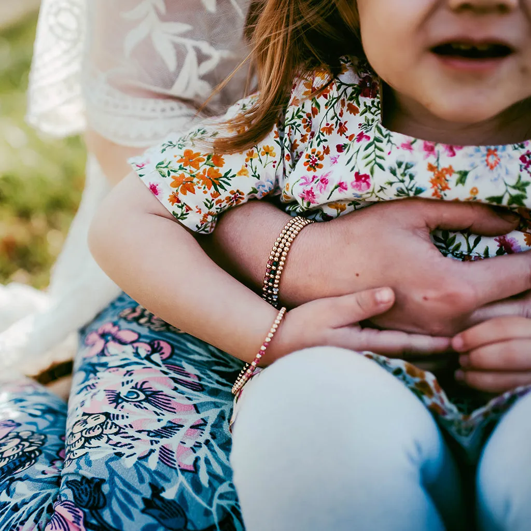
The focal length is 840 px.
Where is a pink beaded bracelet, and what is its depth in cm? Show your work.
Location: (259, 355)
Edge pixels: (233, 394), (285, 308)
Apparent size = √((285 - 233)² + (394 - 308)²) = 100 px
True size ≈ 5.5 cm
Distance from the camera = focal length × true size / apparent size = 840 × 5.5 / 100 = 46.2 cm
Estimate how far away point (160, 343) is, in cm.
52.3
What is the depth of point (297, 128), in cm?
49.9
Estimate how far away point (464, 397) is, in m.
0.435
